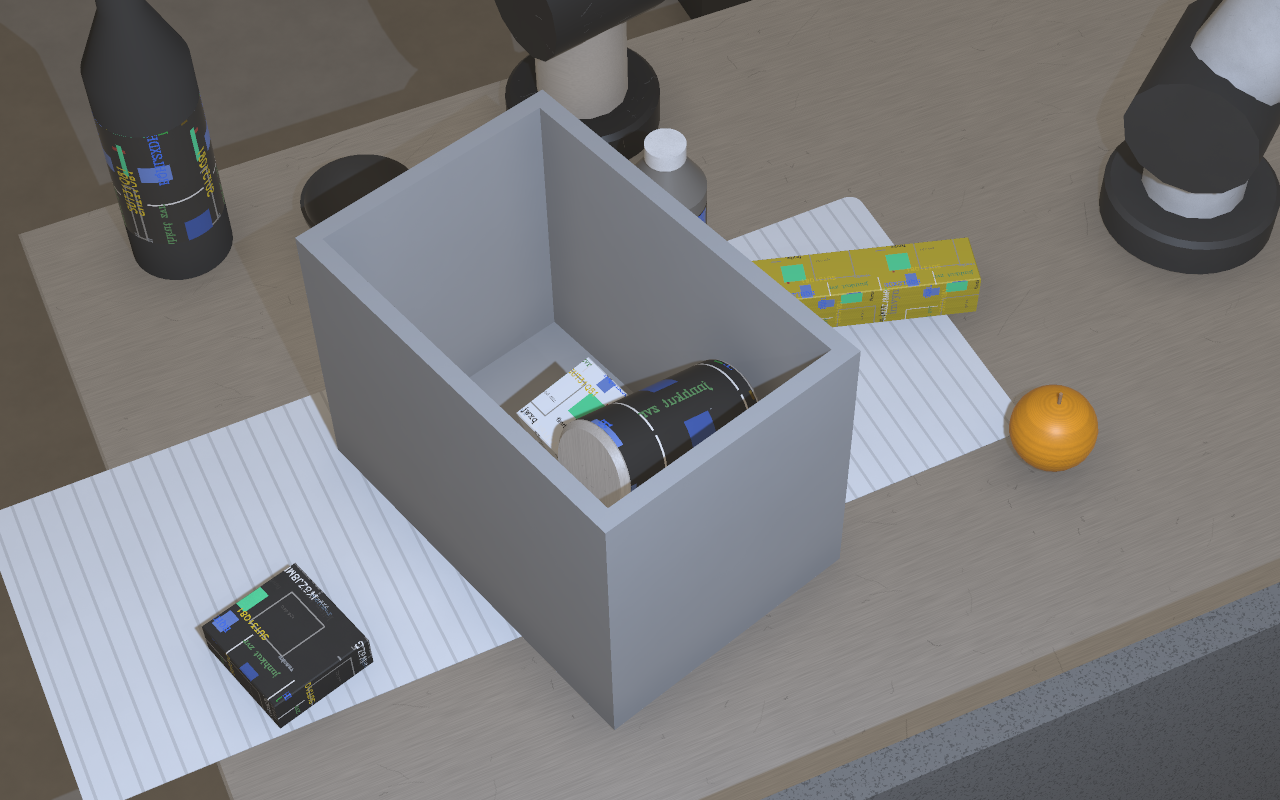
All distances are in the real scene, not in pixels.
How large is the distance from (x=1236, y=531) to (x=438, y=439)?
0.550 meters

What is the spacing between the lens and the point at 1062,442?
4.872ft

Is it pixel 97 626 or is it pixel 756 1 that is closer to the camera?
pixel 97 626

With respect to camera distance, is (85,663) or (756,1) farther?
(756,1)

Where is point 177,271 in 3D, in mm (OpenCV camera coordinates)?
(-346, -96, 1640)

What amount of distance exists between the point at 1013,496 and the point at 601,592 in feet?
1.192

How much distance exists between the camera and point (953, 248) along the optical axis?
1.606 meters

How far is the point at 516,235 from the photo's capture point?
59.55 inches

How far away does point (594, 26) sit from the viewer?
1.610 meters

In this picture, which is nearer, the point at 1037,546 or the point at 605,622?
the point at 605,622

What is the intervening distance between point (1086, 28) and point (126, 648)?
0.920m

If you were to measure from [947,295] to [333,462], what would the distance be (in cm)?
45.8

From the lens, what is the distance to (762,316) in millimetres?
1357

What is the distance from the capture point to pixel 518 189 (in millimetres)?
1481

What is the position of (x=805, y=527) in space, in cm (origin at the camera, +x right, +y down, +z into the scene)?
(10.7, 8.2, 141.3)

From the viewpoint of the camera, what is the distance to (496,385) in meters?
1.576

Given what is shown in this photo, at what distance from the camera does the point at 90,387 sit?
158.4cm
